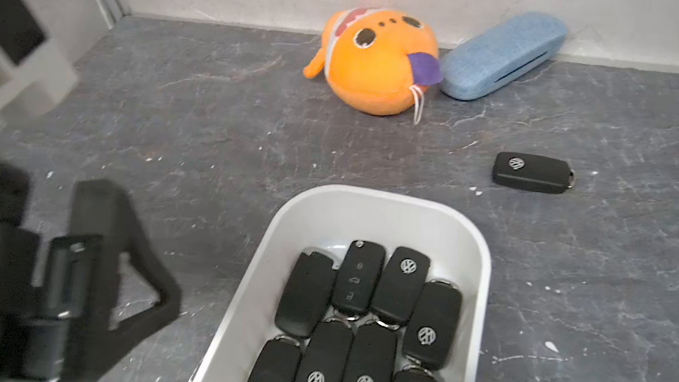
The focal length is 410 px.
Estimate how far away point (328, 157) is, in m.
0.45
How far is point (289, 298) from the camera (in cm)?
34.2
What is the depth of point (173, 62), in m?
0.61
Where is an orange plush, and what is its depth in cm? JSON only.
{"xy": [375, 60], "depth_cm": 40.1}
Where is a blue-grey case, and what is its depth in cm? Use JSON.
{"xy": [506, 52], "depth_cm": 44.7}
